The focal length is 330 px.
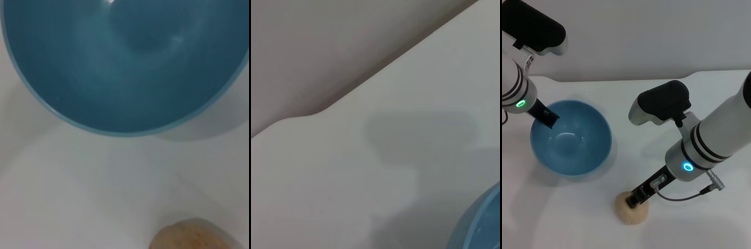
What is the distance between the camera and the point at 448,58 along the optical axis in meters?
0.358

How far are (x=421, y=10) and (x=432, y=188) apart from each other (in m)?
0.206

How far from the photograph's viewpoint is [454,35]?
1.208 ft

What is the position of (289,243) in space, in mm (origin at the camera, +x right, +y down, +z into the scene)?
(-82, 113, 315)

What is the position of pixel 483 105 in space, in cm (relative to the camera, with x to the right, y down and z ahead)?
(10.3, -1.8, 32.8)

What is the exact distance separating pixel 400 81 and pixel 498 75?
97 mm

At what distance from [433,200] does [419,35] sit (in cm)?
21.3

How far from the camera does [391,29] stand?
0.384 meters

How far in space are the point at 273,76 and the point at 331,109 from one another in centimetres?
7.2

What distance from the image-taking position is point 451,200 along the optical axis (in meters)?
0.299

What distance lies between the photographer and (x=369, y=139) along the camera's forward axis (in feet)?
1.116

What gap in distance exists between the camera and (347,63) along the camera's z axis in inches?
15.02

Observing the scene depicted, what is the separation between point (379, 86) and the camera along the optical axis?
1.193 feet

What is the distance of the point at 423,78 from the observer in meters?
0.355

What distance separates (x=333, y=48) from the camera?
0.352 meters

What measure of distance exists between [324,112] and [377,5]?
0.125 m

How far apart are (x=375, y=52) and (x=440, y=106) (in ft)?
0.364

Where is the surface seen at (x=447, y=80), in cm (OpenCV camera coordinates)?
(7.3, -4.5, 34.8)
